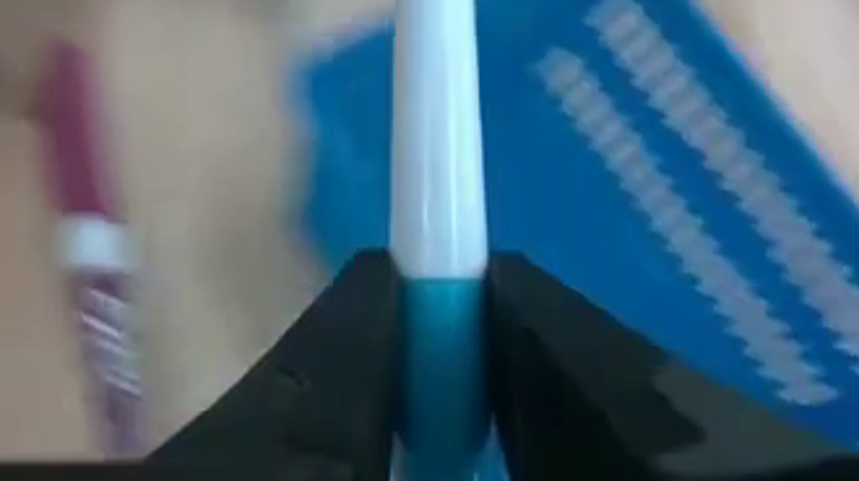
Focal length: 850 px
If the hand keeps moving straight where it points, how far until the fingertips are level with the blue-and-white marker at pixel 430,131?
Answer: About 13 mm
